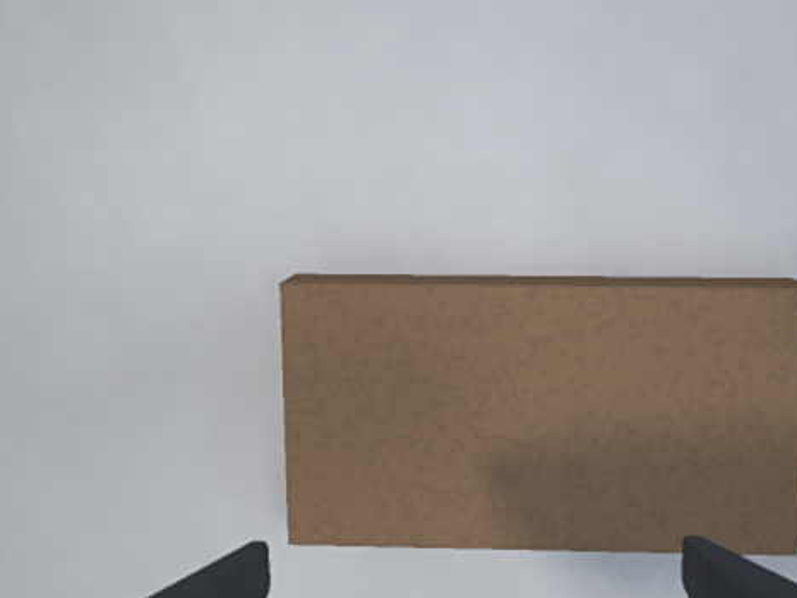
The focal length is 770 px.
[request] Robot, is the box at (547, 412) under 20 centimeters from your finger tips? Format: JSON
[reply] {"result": true}
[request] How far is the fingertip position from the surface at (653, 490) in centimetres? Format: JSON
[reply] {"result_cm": 12.7}
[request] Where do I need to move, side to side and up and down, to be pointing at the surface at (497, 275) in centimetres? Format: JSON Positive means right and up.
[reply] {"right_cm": 1.0, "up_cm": 3.9}
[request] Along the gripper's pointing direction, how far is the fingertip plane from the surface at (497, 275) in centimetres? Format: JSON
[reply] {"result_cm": 13.1}
